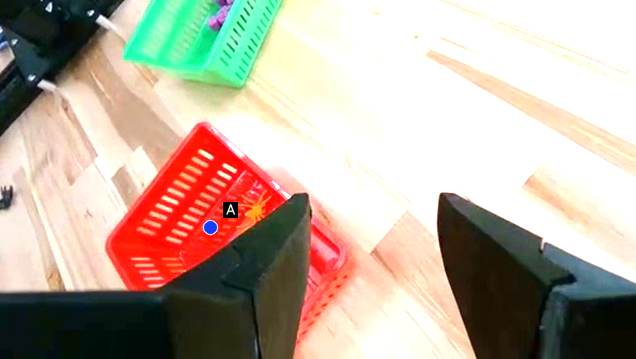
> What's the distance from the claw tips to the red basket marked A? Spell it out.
twenty-three centimetres
